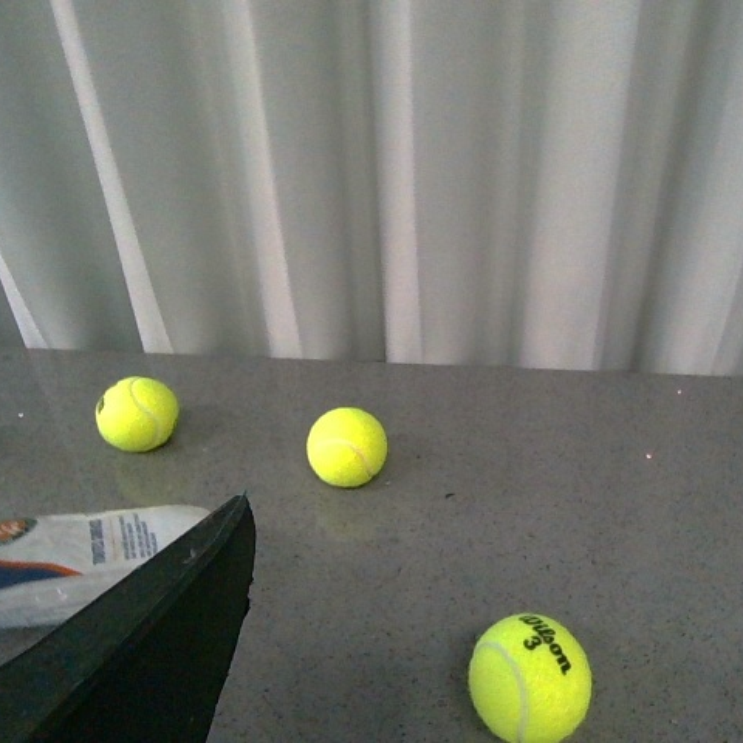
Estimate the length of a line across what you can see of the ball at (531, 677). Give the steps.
True size ≈ 6.7 cm
Endpoints: (468, 677), (592, 677)
Apparent size = 592 - 468 = 124 px
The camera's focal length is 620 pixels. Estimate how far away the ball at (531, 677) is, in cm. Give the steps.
Distance = focal length · true size / apparent size = 620 · 6.7 / 124 = 33.5 cm
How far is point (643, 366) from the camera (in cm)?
74.8
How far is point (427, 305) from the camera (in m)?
0.69
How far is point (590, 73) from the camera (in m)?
0.56
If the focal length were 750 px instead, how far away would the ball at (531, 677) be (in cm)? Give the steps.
Distance = focal length · true size / apparent size = 750 · 6.7 / 124 = 40.5 cm
